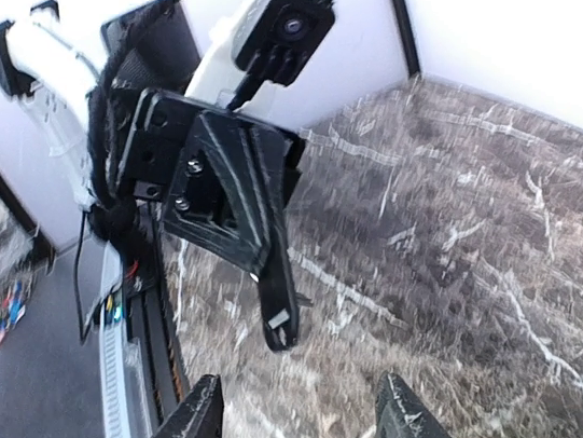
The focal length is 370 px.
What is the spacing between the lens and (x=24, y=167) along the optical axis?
2.127 feet

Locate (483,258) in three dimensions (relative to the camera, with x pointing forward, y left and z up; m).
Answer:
(0.387, -0.221, -0.047)

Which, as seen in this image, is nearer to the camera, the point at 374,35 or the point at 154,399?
the point at 154,399

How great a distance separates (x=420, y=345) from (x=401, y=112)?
0.527 meters

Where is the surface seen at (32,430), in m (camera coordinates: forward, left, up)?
(0.376, 0.366, -0.303)

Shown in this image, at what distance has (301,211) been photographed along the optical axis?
1.872 feet

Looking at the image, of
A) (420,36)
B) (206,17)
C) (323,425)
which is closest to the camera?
(323,425)

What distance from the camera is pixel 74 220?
75.0 centimetres

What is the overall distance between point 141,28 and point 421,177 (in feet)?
1.604

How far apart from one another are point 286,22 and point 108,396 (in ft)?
1.521

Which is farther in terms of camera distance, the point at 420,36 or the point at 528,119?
the point at 420,36

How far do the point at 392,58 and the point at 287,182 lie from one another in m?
0.794

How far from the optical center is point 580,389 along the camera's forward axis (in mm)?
233

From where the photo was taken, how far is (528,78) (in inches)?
22.18

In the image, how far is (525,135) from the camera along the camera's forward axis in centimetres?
52.7

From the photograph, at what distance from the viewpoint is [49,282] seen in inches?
26.30

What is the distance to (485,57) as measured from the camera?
0.643 meters

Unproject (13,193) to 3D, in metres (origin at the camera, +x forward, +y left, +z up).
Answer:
(0.657, 0.615, 0.050)

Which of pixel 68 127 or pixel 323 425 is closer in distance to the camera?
pixel 323 425

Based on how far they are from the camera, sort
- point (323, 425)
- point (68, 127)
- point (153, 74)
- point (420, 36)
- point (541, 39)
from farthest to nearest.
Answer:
point (420, 36) → point (541, 39) → point (68, 127) → point (323, 425) → point (153, 74)

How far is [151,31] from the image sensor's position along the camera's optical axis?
8.13 inches

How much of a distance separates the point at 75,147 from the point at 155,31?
0.323 metres

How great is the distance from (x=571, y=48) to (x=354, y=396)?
2.021ft
